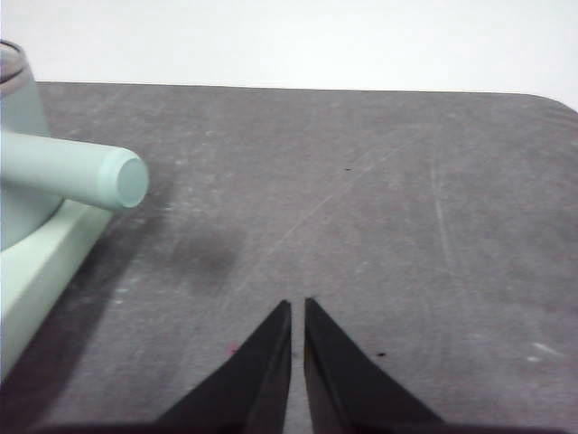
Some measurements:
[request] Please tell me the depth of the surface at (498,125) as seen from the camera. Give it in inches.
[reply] Around 22.3 inches.
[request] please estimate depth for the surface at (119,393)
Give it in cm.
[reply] Close to 22.3 centimetres.
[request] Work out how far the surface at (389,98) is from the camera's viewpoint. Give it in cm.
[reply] 65.4 centimetres or so.
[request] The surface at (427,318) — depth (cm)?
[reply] 27.2 centimetres from the camera.
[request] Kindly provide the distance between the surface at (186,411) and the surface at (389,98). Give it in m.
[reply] Approximately 0.648 metres.
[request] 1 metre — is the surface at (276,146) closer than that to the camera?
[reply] Yes
